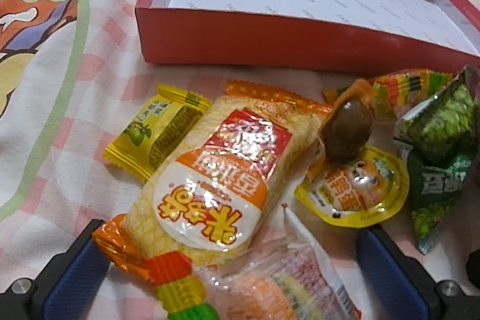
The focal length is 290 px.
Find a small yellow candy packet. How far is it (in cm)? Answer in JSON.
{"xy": [158, 130], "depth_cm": 11.0}
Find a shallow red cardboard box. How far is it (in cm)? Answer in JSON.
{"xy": [274, 34], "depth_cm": 13.3}
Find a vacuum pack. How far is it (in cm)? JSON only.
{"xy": [347, 125], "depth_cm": 10.1}
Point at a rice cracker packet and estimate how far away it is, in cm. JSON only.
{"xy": [217, 177], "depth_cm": 9.3}
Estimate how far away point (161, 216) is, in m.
0.09
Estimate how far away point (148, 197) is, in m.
0.09
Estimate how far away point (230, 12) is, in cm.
12.4
